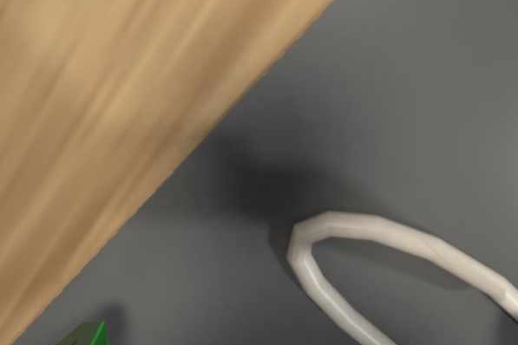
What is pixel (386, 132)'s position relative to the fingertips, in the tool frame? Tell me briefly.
1.5 cm to the right, 4.4 cm up and 1.5 cm forward from the fingertips.
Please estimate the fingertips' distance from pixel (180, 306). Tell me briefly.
It's 3.7 cm.
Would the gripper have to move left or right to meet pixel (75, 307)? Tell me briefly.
Left.
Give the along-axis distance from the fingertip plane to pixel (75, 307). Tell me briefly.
Approx. 1.3 cm.
